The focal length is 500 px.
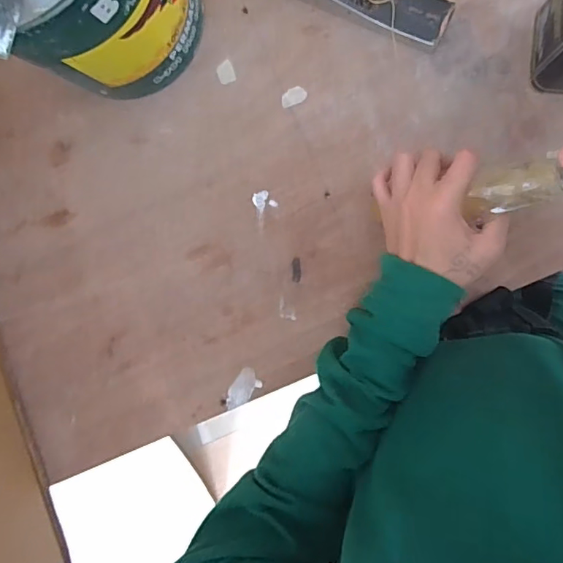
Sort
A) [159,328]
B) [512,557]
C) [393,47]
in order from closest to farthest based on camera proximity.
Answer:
[512,557] → [393,47] → [159,328]

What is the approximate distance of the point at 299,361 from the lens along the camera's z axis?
51.1 cm

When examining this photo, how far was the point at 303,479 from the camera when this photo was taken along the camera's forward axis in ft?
1.291

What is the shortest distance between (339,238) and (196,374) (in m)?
0.197

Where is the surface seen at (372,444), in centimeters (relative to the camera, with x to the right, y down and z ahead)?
(7.0, 11.8, 39.1)

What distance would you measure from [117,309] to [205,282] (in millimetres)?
97

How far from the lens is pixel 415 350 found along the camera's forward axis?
0.402 m

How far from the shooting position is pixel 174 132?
51.1 centimetres

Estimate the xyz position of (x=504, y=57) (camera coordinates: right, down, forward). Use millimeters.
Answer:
(219, -220, 444)

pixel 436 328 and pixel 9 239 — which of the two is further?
pixel 9 239

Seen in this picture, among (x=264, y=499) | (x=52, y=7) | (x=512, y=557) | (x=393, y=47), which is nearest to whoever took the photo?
(x=512, y=557)

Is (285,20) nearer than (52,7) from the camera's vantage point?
No

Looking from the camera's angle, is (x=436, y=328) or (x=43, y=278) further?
(x=43, y=278)

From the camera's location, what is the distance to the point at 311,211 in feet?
1.616

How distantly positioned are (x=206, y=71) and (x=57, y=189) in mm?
200

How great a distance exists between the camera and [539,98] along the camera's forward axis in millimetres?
442

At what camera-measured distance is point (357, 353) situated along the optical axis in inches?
16.13

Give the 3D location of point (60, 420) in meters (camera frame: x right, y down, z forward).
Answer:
(-0.220, 0.133, 0.555)

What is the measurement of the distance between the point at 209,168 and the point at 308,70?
141mm

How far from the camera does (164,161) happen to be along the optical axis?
0.514 metres

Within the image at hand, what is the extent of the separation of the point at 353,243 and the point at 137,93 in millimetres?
262

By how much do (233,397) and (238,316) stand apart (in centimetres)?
8.1

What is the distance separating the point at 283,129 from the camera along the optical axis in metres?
0.489
